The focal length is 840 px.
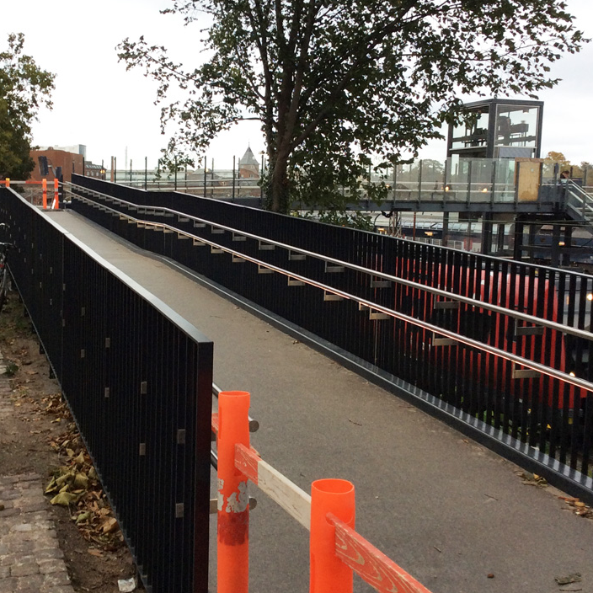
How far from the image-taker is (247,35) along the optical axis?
52.9ft

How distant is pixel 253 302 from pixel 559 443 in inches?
243

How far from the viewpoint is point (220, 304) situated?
1157cm

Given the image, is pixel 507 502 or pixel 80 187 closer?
pixel 507 502

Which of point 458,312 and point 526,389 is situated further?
point 458,312

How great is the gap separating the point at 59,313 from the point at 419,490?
3.67 metres

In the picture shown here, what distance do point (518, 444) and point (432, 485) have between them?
929 millimetres

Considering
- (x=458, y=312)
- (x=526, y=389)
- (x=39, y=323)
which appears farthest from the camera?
(x=39, y=323)

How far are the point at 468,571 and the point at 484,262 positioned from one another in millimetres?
3292

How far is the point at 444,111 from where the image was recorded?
16.5 metres

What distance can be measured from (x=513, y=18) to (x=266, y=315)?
27.0 ft

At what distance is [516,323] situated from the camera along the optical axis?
630cm

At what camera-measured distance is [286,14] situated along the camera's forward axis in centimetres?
1610

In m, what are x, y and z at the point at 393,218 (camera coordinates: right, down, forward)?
(5.02, -4.02, 43.27)

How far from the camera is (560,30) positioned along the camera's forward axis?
50.1ft

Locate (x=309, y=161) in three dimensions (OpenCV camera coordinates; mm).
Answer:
(275, -2845, 17633)

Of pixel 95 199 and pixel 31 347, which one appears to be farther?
pixel 95 199

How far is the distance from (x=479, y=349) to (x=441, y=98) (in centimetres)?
1084

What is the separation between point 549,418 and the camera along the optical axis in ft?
18.7

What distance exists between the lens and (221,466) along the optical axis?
3009 mm

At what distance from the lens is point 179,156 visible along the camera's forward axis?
18.2m

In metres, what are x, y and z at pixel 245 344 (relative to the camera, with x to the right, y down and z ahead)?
(-0.56, 0.53, 9.19)

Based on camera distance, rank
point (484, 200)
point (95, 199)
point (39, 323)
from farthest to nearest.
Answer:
1. point (484, 200)
2. point (95, 199)
3. point (39, 323)
